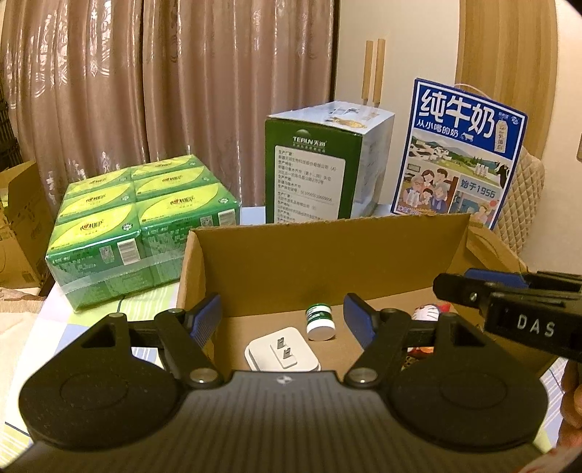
The surface at (x=441, y=354) sits 62 mm from the camera.
distance from the surface at (x=270, y=44) to the surface at (x=193, y=81) is roughly 383 mm
Taking the surface at (x=374, y=346) as the reference, the surface at (x=180, y=191) is farther away by 292 mm.
The camera depth at the surface at (x=193, y=81) is 1048 mm.
The estimated depth of the surface at (x=329, y=50) from the camera is 1036 mm.
The camera depth at the surface at (x=270, y=44) is 989 mm.
Measured from the camera, the surface at (x=232, y=81) is 1075 mm away.
